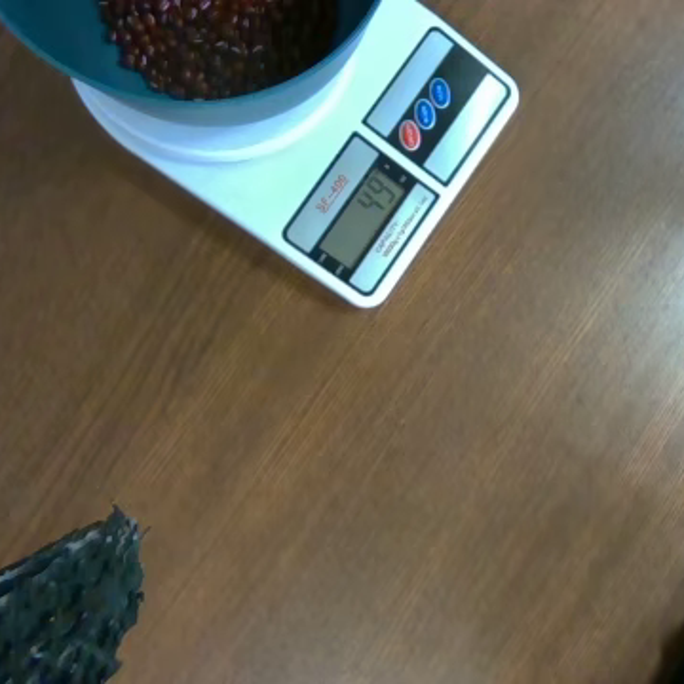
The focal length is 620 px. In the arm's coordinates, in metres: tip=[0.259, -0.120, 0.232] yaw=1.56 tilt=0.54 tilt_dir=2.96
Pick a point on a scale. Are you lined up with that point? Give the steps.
Scale: at (379, 192)
Spot straight below the gripper: (387, 436)
Gap right in the image ≈ -0.007 m
Gap up in the image ≈ 0.128 m
Image right, in the arm's axes = (cos(yaw), sin(yaw)) = (cos(1.56), sin(1.56)) = (0.011, 1.000)
Image up, in the arm's axes = (-sin(yaw), cos(yaw)) = (-1.000, 0.011)
Move = gap right × image right + gap up × image up = -0.007 × (0.011, 1.000) + 0.128 × (-1.000, 0.011) = (-0.128, -0.006) m
New position = tip + move = (0.259, -0.120) + (-0.128, -0.006) = (0.131, -0.126) m
Length of the move = √((-0.128)² + (-0.006)²) = 0.128 m
Lined up (within 0.02 m)? 0.128 ≥ 0.02, so no
